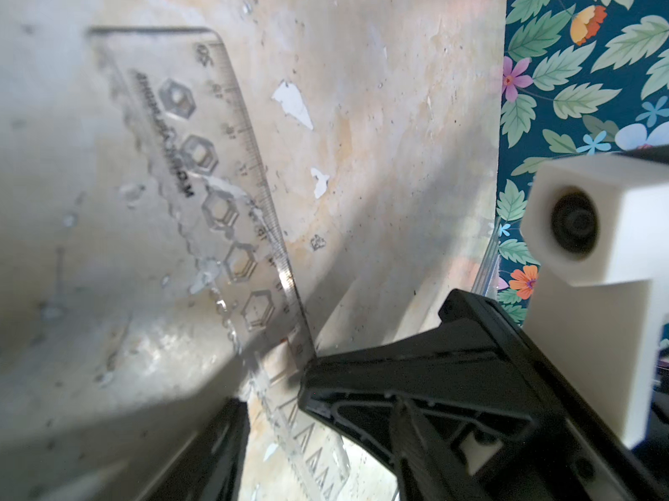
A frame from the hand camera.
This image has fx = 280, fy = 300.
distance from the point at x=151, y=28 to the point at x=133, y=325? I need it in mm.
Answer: 62
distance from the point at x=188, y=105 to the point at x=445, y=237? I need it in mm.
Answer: 240
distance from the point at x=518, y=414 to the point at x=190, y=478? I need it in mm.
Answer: 94
